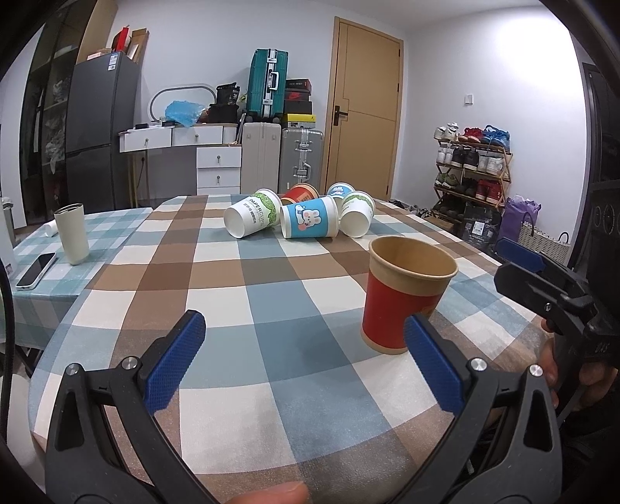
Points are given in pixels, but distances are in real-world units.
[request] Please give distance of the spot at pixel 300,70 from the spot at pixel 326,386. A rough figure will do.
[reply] Roughly 341 centimeters
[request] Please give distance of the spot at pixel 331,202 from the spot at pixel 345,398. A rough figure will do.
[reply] Roughly 36 centimeters
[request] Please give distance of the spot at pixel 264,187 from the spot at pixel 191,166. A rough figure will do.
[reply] Roughly 99 centimeters
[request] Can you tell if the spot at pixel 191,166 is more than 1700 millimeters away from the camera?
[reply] Yep
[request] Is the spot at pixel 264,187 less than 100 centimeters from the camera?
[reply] Nope
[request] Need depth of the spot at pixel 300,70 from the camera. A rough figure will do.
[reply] Roughly 254 centimeters
